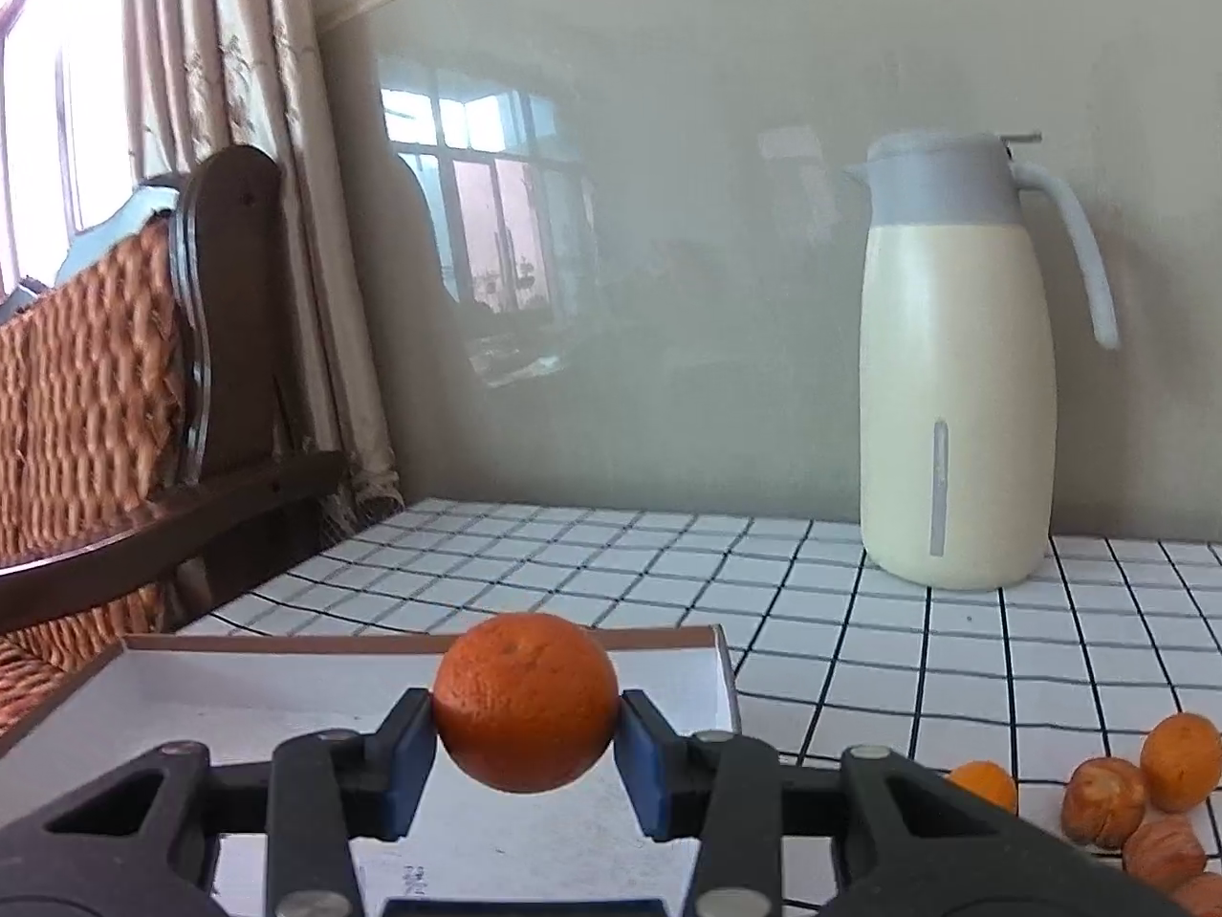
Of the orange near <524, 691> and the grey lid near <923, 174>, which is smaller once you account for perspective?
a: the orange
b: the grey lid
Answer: a
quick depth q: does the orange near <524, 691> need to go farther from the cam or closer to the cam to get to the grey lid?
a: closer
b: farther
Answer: b
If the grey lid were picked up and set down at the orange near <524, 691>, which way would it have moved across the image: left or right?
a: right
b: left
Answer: b
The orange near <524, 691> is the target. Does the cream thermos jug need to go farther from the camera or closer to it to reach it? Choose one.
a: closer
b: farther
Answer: a
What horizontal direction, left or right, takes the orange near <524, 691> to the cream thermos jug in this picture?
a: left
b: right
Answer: b
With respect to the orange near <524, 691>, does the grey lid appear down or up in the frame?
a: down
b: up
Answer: b
